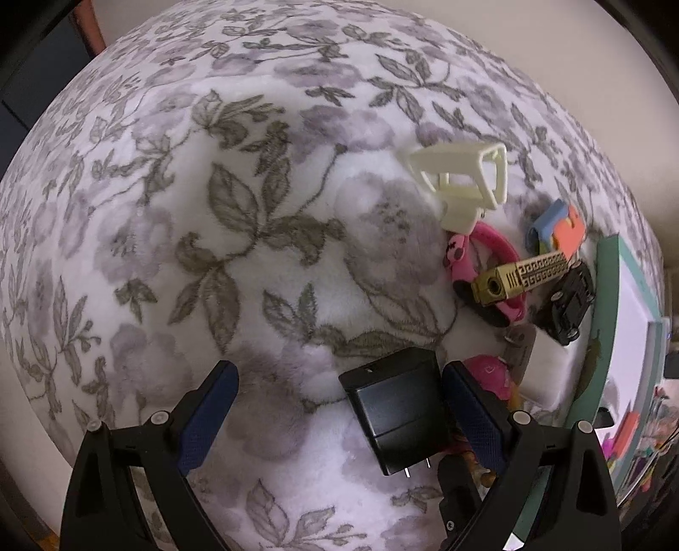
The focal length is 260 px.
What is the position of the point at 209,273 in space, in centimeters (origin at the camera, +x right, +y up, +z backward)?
(-7.0, 1.0, -12.9)

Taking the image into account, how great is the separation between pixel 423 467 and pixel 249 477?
10.0 cm

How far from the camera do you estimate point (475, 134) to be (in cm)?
16.5

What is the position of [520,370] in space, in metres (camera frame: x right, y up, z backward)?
(0.100, -0.044, -0.113)

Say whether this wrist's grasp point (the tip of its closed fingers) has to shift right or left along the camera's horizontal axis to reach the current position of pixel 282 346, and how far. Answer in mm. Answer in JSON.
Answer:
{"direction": "left", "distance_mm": 28}

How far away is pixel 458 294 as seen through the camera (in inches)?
5.37

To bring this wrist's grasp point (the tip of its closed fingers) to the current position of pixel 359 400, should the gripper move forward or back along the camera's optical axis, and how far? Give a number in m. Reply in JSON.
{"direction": "back", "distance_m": 0.033}

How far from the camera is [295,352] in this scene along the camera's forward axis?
0.417 ft

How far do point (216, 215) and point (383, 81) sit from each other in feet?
0.577

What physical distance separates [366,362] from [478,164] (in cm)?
11.1

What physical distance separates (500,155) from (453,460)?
160mm

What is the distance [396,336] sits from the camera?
0.437 feet

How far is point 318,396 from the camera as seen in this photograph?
125 millimetres

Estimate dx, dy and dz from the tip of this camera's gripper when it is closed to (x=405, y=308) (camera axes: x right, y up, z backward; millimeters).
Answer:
(36, 26, -5)

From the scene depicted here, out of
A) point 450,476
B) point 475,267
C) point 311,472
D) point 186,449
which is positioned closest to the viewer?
point 186,449

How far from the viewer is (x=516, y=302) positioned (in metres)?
0.128

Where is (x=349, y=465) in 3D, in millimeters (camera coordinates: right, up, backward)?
(6, -95, -120)

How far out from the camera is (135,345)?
117mm

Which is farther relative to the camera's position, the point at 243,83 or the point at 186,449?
the point at 243,83

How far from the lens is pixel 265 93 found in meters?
0.153

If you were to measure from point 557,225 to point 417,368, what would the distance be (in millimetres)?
156

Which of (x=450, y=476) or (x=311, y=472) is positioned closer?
(x=450, y=476)

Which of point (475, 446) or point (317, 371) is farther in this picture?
point (317, 371)

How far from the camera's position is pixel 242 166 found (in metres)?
0.141

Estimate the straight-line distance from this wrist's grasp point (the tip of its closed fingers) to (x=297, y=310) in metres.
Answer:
0.032

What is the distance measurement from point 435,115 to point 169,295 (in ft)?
0.745

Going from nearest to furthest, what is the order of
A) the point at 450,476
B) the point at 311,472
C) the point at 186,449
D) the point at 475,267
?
1. the point at 186,449
2. the point at 450,476
3. the point at 311,472
4. the point at 475,267
